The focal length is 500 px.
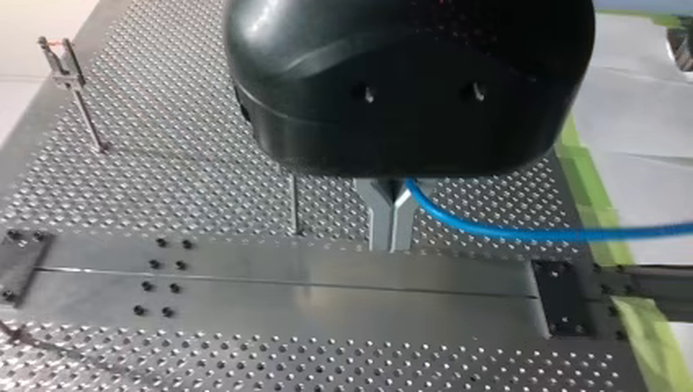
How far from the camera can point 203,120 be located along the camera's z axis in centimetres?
74.4

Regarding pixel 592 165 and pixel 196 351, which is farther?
pixel 592 165

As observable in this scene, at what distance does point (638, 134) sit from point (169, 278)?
0.724m

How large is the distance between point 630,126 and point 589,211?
22.5 cm

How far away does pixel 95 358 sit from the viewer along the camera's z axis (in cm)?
50.4

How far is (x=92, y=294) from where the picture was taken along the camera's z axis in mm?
549

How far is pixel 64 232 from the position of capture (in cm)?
60.0

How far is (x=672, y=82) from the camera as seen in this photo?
892mm

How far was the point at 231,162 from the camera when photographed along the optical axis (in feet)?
2.270

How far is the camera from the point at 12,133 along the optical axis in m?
0.702

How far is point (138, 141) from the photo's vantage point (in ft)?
2.320

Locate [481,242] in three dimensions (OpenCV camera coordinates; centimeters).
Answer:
(16.5, 4.5, 62.9)

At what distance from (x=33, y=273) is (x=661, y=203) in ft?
2.634

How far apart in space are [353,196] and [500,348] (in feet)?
0.863

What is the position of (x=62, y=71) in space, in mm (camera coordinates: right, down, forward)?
(-345, -163, 598)

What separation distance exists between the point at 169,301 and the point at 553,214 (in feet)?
1.620

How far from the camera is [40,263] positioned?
0.569 meters

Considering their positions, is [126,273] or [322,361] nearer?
[322,361]

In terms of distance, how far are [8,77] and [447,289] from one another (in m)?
0.866

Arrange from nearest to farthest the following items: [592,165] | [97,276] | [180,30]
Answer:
[97,276] → [592,165] → [180,30]

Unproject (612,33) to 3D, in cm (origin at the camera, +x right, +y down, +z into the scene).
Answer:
(51.8, -34.4, 98.9)

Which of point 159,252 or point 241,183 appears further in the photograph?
point 241,183

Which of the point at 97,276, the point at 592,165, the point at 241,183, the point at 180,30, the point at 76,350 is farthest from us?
the point at 180,30
